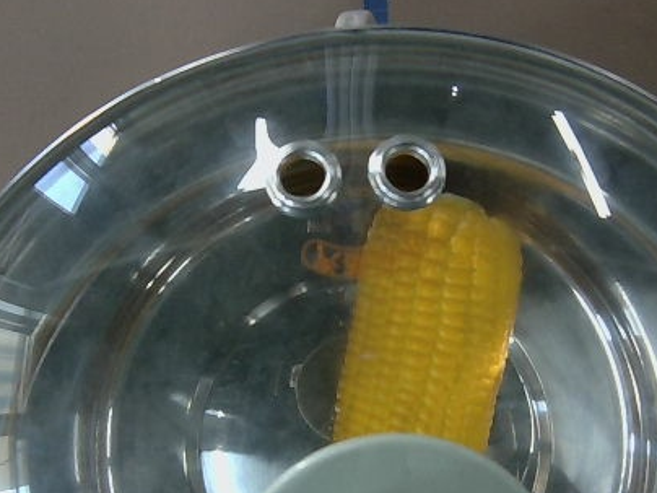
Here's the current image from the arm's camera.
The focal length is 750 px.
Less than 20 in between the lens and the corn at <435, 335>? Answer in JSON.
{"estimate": true}
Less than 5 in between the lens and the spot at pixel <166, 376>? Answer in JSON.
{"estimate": false}
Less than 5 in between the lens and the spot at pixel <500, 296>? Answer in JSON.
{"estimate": false}
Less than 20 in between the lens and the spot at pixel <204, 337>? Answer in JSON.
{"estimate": true}
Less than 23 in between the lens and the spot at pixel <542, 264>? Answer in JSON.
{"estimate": true}
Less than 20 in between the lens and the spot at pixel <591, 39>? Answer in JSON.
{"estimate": true}
